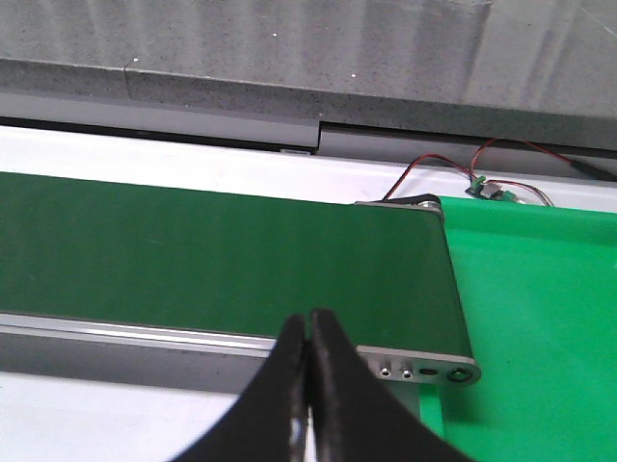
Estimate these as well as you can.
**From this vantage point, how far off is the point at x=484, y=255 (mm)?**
~459 mm

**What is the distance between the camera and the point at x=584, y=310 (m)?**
~0.409 m

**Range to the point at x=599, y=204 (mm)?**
~522 mm

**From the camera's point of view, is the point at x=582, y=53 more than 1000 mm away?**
nope

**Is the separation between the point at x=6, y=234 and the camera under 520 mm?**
yep

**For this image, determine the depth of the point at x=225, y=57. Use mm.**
~561 mm

